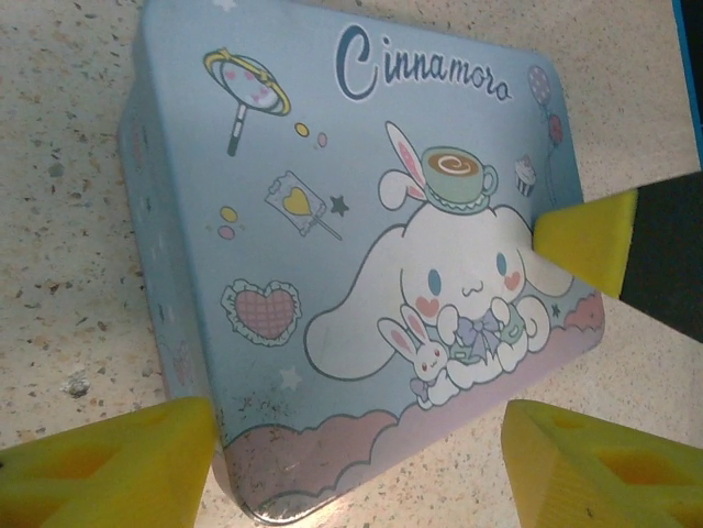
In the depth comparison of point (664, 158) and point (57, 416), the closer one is point (57, 416).
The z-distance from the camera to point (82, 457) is 7.1 centimetres.
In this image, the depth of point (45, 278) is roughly 13.7 centimetres.
